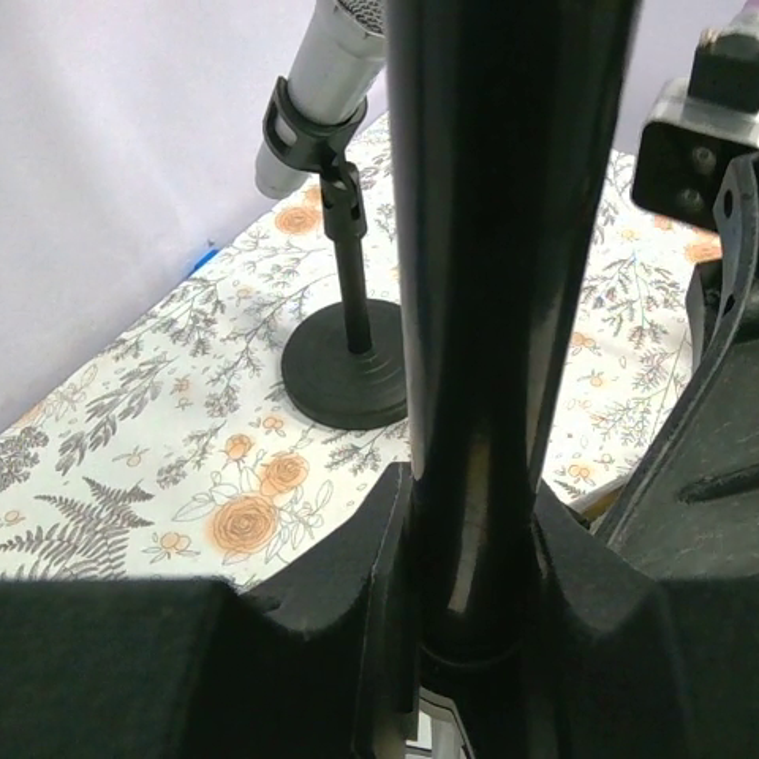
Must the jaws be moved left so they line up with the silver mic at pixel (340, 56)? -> yes
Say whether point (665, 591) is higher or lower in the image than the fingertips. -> Point (665, 591) is lower in the image.
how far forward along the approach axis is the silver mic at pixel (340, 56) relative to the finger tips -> Still 19.4 cm.
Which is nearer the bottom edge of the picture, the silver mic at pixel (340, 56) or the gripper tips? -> The gripper tips are nearer the bottom of the picture than the silver mic at pixel (340, 56).
